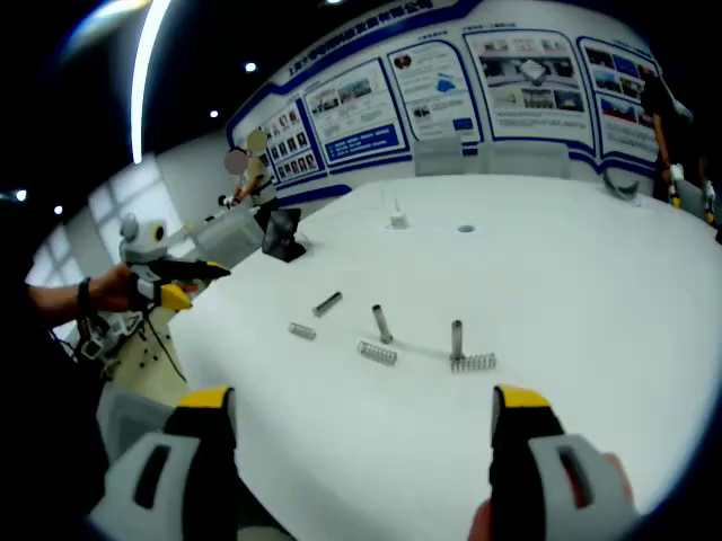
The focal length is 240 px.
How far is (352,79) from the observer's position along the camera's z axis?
5.988 feet

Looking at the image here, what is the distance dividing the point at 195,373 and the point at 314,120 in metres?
3.004

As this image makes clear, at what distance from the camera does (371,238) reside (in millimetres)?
592

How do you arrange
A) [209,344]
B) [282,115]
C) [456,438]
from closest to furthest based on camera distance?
[456,438] < [209,344] < [282,115]

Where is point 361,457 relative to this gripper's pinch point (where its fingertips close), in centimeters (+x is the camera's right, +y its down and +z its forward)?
(-0.7, 10.8, 5.5)

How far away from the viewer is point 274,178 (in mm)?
3490

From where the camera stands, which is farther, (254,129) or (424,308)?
(254,129)

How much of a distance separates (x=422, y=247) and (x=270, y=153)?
3701 millimetres

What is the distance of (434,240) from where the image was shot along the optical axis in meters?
0.490

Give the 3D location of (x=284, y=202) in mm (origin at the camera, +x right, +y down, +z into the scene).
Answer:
(-1361, -1315, 3734)

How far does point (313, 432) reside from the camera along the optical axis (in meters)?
0.215

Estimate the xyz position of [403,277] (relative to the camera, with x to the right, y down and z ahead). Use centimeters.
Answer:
(6.7, -0.3, 40.9)

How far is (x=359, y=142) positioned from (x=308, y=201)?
54.14 inches

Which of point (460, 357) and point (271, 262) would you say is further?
point (271, 262)

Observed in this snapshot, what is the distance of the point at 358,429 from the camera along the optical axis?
207mm

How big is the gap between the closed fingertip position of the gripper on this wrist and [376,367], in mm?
152

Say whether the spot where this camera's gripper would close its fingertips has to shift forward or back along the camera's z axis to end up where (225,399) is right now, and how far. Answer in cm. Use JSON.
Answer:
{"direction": "back", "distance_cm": 4.4}

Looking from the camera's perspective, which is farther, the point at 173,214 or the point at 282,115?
the point at 173,214

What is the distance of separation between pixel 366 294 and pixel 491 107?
2.032m

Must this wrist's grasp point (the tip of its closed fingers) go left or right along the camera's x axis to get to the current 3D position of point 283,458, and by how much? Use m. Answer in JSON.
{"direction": "left", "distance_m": 0.091}

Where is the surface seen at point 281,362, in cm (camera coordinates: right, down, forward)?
(-12.2, 12.2, 31.8)

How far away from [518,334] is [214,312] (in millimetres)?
633

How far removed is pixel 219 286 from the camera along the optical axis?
2.130 ft

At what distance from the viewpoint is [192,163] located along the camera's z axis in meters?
3.157

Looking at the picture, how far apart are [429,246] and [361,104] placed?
2335mm

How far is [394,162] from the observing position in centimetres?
227.6

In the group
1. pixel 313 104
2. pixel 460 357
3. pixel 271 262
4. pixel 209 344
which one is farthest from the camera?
pixel 313 104
